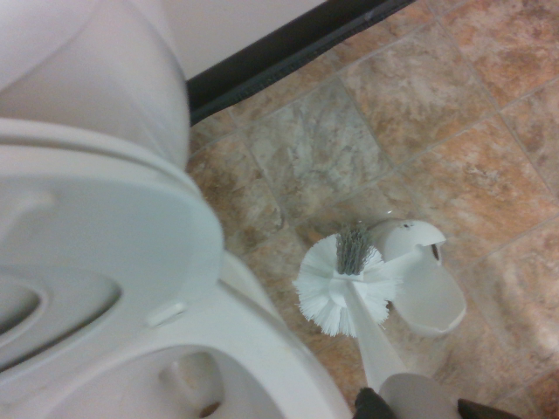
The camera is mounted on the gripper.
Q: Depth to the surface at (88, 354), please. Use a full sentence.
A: Along the camera's viewing axis, the surface at (88, 354) is 47.2 cm out.
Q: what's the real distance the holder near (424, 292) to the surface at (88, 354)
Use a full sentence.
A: Between the holder near (424, 292) and the surface at (88, 354), the distance is 47.7 cm.
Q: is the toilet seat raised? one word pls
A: Yes
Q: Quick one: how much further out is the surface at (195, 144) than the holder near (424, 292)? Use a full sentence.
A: Along the optical axis, the surface at (195, 144) is offset behind the holder near (424, 292) by 17.5 cm.
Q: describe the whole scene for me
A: This is a close view down at a bathroom floor with brown and grey stone-look tiles. A white toilet fills the left side, and a white toilet brush is at the lower middle beside its white holder. A dark baseboard runs along the wall at the top, and part of the gripper shows at the bottom edge.
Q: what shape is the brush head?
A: It's roughly round, with bristles fanning out around it.
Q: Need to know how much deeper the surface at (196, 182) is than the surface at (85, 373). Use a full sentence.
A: The range offset of the surface at (196, 182) beyond the surface at (85, 373) is 41.1 cm.
